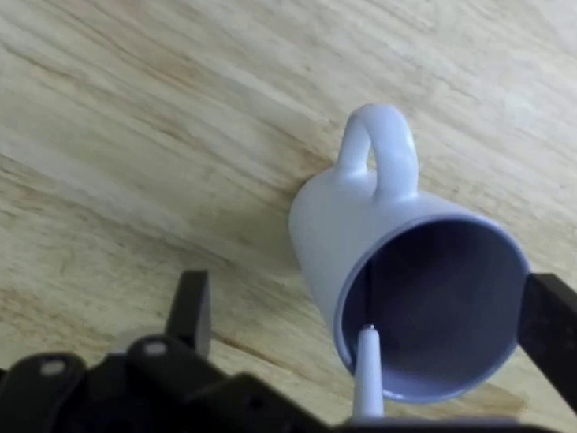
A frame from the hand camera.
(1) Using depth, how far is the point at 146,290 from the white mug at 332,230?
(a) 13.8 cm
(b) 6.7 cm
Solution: (a) 13.8 cm
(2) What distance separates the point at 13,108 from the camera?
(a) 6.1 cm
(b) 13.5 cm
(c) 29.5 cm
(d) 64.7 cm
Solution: (c) 29.5 cm
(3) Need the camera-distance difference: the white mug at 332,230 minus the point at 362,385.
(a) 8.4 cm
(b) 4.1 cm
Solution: (b) 4.1 cm
